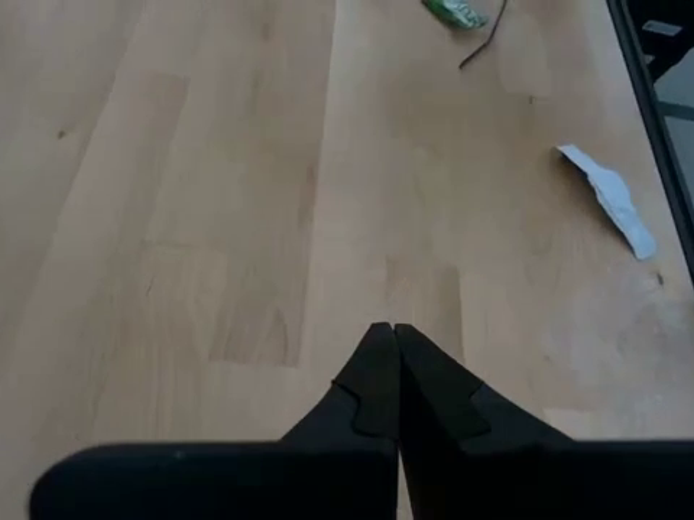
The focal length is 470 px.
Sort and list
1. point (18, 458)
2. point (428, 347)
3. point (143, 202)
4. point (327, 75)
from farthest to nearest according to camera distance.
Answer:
point (327, 75)
point (143, 202)
point (18, 458)
point (428, 347)

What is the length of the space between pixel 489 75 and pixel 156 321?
0.284 metres

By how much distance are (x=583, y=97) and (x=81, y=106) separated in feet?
1.130

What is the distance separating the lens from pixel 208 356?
220 mm

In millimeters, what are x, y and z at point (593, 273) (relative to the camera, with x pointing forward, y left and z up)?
(280, -150, -8)

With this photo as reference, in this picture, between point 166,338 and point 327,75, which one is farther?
point 327,75

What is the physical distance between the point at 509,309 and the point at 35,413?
0.234m

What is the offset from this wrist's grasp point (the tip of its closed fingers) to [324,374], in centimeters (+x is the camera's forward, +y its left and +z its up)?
(11.6, 2.3, -3.5)

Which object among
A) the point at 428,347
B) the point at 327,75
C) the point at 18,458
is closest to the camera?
the point at 428,347

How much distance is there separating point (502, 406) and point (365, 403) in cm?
2.0

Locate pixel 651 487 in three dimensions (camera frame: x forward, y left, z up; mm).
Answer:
(36, -24, -18)

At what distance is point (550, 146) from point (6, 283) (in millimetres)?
330

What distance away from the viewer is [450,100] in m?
0.325

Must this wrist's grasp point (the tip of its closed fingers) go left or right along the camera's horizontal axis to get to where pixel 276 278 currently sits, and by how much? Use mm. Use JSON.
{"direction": "left", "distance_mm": 48}

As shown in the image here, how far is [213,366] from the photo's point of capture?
21.8 cm

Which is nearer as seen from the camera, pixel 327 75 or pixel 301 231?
pixel 301 231

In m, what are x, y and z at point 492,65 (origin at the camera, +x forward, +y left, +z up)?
(0.350, -0.110, 0.146)

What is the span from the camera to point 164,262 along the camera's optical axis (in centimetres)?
23.7

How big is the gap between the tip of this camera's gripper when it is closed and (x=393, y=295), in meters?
0.142

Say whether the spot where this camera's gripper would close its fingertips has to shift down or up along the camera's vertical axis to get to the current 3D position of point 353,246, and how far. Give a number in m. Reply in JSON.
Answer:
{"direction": "up", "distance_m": 0.028}

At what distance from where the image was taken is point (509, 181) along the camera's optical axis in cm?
30.1

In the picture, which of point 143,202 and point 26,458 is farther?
point 143,202

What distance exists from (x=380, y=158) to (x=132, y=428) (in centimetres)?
19.8

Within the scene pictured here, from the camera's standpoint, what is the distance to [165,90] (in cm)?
28.5

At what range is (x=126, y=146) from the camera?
0.263m

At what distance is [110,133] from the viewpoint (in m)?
0.265

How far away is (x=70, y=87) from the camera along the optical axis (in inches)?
10.80
